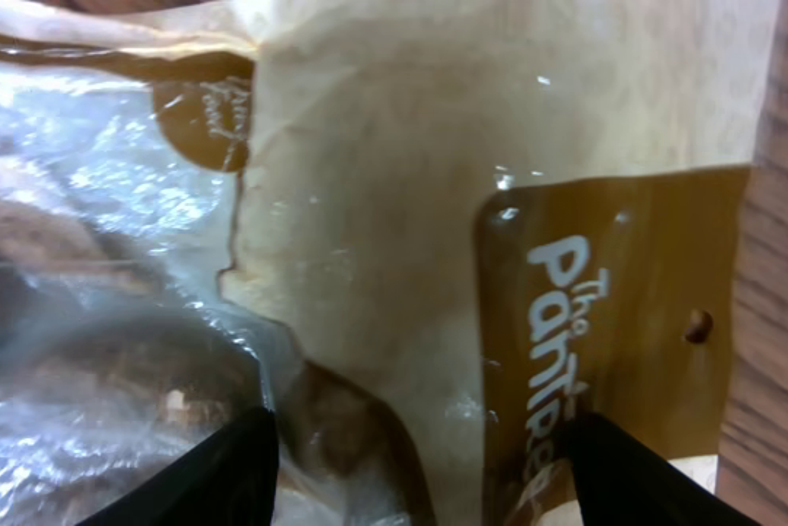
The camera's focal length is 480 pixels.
Query: Does the robot need to move its hand up or down, as its camera sees things, to point at the bag located at x=403, y=190?
Result: Up
